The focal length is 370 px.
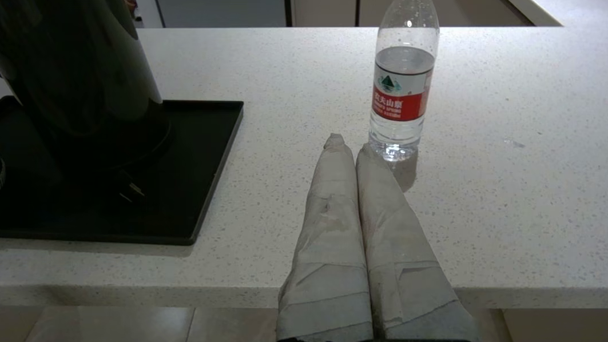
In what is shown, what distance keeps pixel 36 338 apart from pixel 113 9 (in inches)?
49.98

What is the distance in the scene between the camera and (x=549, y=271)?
1.066 ft

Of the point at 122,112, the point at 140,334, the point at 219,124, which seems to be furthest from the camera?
the point at 140,334

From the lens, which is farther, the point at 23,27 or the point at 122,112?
the point at 122,112

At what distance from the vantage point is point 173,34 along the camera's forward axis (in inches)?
28.39

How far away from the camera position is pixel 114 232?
1.242 feet

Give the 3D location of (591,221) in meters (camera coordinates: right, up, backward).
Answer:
(0.300, -0.053, -0.361)

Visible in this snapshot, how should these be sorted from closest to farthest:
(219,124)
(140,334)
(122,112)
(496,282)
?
(496,282)
(122,112)
(219,124)
(140,334)

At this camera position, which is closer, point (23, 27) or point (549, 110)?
point (23, 27)

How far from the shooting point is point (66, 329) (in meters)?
1.195

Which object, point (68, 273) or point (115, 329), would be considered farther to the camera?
point (115, 329)

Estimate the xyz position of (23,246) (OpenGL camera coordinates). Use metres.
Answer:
(-0.282, -0.076, -0.376)

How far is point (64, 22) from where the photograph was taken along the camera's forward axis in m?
0.336

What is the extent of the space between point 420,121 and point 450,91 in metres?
0.175

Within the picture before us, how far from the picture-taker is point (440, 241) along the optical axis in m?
0.353

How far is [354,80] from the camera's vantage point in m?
0.579

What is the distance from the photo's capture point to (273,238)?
0.370 metres

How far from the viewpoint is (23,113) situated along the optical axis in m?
0.530

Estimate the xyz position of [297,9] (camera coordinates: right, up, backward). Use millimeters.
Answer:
(-29, 766, -1767)

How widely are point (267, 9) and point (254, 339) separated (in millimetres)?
1367

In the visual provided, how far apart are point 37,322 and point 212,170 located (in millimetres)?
1207

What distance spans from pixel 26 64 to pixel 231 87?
0.273m

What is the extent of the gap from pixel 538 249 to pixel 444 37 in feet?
1.563
